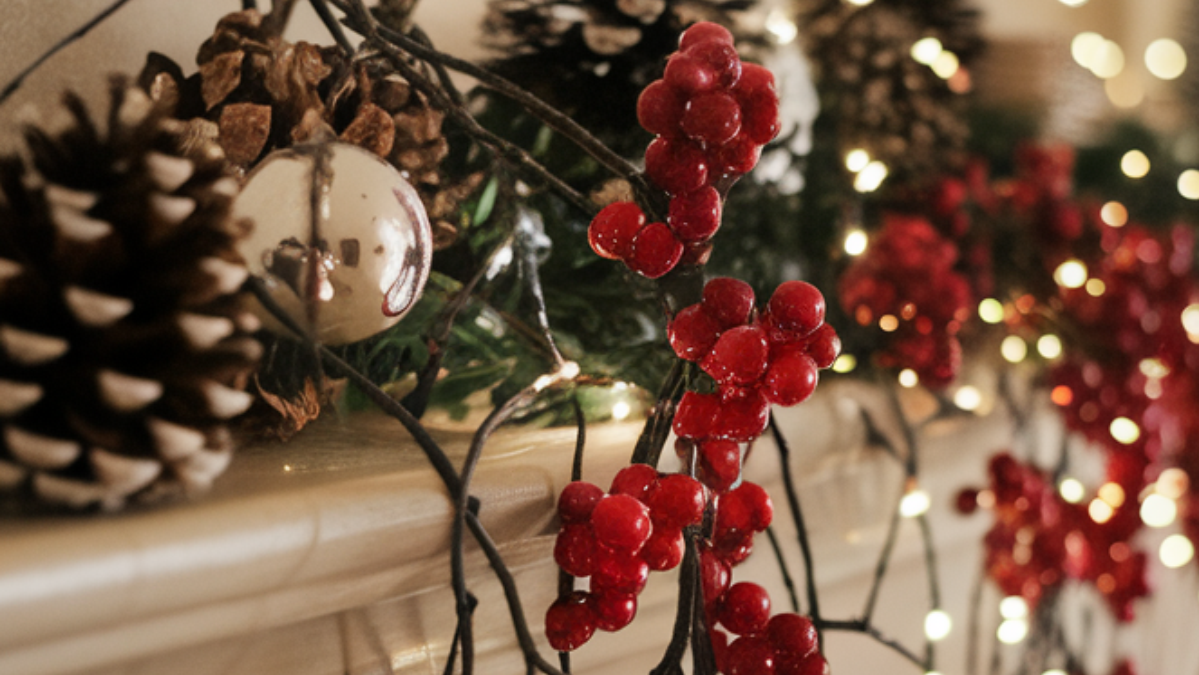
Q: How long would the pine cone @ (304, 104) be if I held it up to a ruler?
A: In real life, the pine cone @ (304, 104) is about 2.6 inches long.
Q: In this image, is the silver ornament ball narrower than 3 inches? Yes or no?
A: yes
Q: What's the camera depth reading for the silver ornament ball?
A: The z-distance from the camera to the silver ornament ball is 19.0 inches.
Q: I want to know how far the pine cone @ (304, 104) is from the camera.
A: Judging by eye, the pine cone @ (304, 104) is 20.1 inches from the camera.
